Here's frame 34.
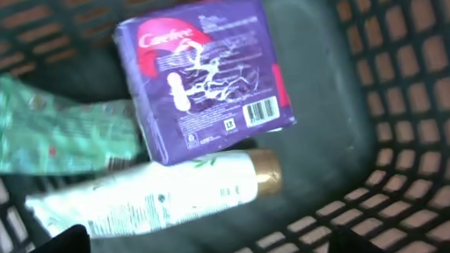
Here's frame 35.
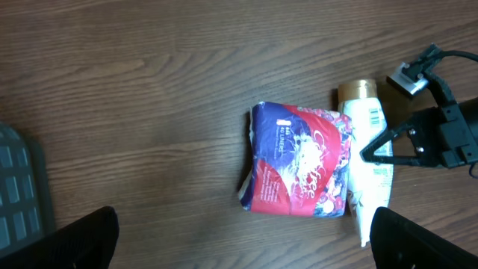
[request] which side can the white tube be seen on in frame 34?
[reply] Left.
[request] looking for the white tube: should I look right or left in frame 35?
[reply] Right.
